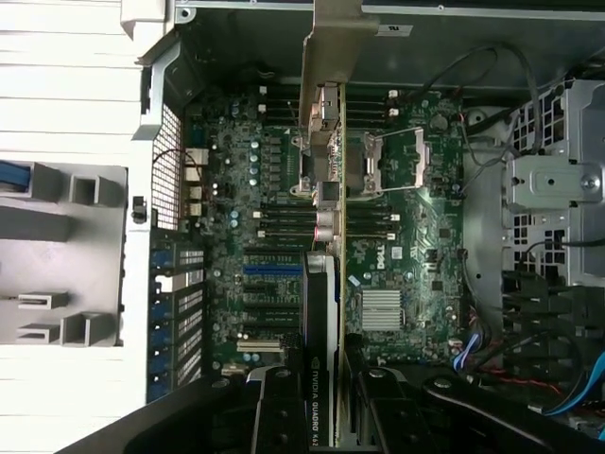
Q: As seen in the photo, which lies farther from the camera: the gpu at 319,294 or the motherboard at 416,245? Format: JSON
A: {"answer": "motherboard"}
